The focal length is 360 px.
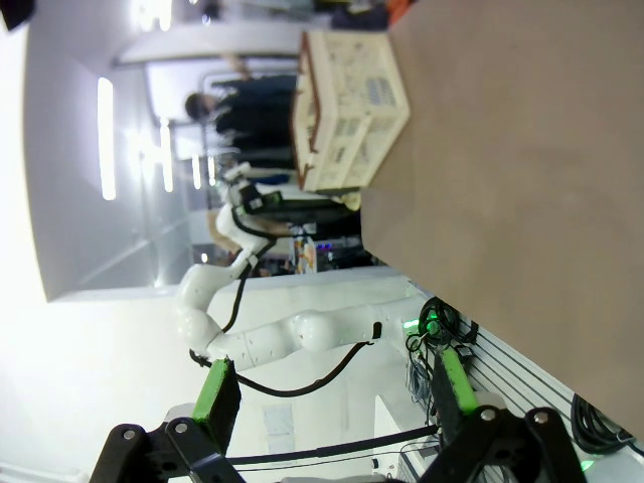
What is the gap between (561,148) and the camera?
0.35 m

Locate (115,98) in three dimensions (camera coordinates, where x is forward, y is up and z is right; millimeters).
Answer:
(2357, 1163, -1592)

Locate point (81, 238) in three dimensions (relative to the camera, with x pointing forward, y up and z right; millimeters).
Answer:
(1795, 58, -1380)

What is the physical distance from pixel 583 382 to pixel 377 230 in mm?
715

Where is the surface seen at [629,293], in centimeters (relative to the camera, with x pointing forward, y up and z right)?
(27.3, -4.4, 30.7)

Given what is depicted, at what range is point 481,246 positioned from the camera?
0.54 metres

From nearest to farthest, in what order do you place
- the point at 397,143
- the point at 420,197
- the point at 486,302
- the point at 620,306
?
1. the point at 620,306
2. the point at 486,302
3. the point at 420,197
4. the point at 397,143

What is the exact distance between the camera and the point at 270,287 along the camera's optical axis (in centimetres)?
163.1

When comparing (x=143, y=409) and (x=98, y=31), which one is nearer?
(x=143, y=409)

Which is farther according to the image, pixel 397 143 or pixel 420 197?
pixel 397 143

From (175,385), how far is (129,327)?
1.206ft

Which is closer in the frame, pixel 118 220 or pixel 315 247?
pixel 315 247

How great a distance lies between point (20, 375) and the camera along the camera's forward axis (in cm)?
152.0

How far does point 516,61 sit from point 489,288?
13.21 inches

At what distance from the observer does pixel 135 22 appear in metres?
2.48

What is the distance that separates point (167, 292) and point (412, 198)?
1.25m

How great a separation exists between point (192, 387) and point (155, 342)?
291 millimetres

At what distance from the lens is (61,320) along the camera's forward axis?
58.97 inches

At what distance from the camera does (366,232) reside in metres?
1.09

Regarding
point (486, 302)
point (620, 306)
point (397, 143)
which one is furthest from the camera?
point (397, 143)

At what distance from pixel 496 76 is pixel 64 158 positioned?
2178mm

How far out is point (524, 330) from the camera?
44.8 cm

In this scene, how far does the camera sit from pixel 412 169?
29.69 inches
